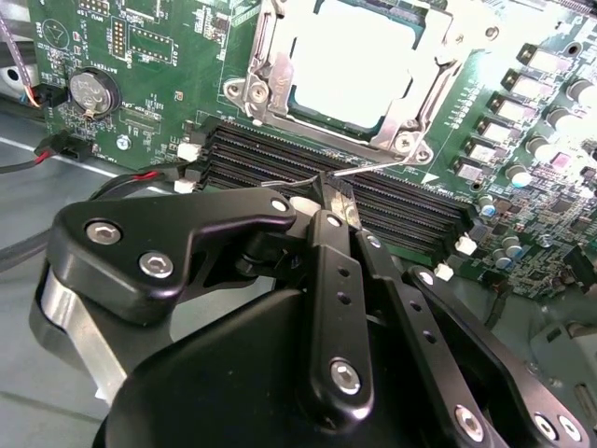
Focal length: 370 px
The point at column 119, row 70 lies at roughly 17.3 cm from the camera.
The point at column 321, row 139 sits 17.7 cm from the camera.
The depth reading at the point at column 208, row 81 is 17.0 cm.
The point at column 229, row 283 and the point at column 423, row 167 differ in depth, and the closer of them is the point at column 229, row 283.
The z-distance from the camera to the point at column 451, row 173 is 18.0 cm.
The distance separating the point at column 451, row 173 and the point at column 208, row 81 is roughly 12.4 cm.
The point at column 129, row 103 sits 18.3 cm from the camera.
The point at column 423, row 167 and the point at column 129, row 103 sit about 14.9 cm from each other.
